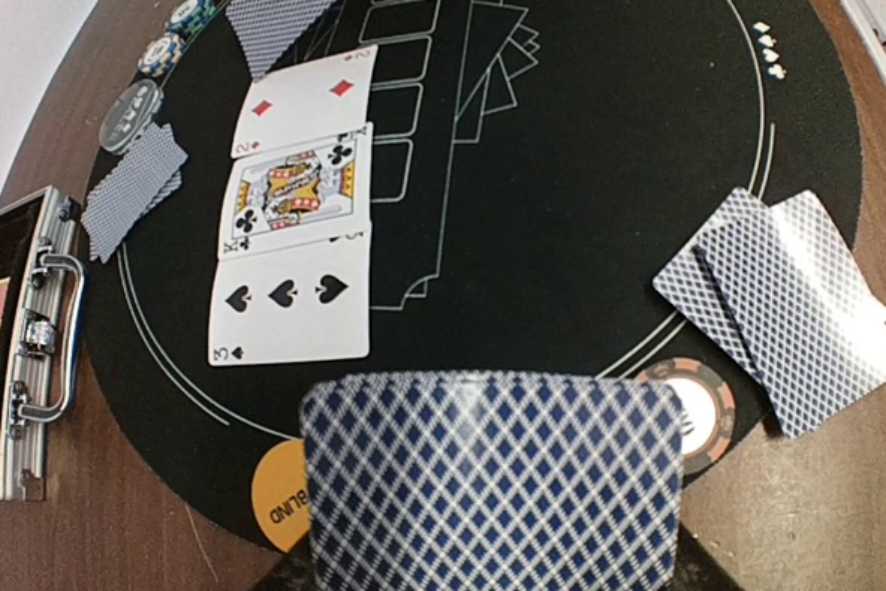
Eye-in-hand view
Are the gripper fingertips closer than 9.9 cm to the card at (x=301, y=195)? -> Nope.
